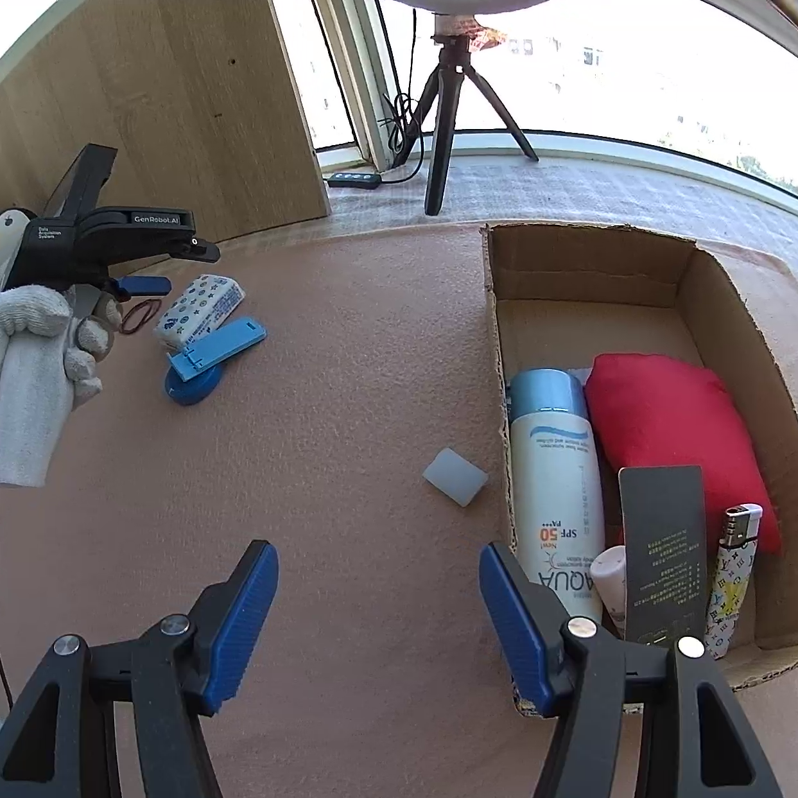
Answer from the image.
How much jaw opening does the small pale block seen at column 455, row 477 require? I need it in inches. 1.2 in
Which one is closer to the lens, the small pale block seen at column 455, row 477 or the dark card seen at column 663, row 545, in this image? the dark card
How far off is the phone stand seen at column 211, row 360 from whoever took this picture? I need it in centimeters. 27.7 cm
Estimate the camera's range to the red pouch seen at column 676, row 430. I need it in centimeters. 14.7 cm
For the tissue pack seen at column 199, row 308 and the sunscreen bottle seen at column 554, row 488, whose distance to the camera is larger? the tissue pack
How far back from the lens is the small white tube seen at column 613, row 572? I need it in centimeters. 13.1 cm
